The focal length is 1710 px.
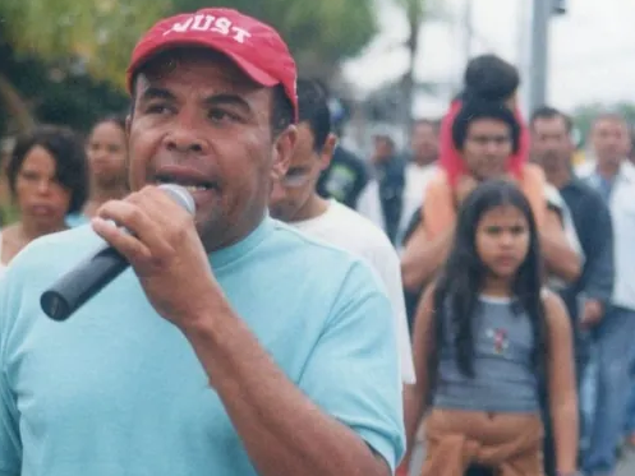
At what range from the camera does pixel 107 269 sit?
6.66ft

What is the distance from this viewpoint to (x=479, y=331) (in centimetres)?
532

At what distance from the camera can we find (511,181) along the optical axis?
19.2 ft

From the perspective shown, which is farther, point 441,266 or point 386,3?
point 386,3

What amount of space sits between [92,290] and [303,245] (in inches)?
16.5

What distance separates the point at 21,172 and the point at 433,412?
5.51 feet

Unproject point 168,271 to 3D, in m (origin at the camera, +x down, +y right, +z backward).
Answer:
(0.04, -0.17, -2.01)

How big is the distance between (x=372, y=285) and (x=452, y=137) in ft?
13.4

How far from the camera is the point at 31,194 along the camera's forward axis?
19.1 ft

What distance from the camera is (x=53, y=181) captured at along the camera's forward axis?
584cm

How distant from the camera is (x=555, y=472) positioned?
5.52 metres

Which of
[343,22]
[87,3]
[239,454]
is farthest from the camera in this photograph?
[343,22]

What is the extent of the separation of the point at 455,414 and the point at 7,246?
63.5 inches

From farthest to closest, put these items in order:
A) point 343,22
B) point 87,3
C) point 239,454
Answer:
point 343,22, point 87,3, point 239,454

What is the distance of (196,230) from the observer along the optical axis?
2139 mm

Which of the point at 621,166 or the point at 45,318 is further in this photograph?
the point at 621,166

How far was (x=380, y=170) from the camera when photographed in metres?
19.0

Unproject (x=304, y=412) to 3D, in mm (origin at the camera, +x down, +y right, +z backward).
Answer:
(211, -15, -2065)

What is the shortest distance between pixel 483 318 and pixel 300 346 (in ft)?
10.4

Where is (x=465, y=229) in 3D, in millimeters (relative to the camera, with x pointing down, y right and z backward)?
(-29, 487, -5613)

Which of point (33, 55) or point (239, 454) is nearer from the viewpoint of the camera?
point (239, 454)

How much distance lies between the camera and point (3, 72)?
10.9m

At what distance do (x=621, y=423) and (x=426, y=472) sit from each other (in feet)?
14.6
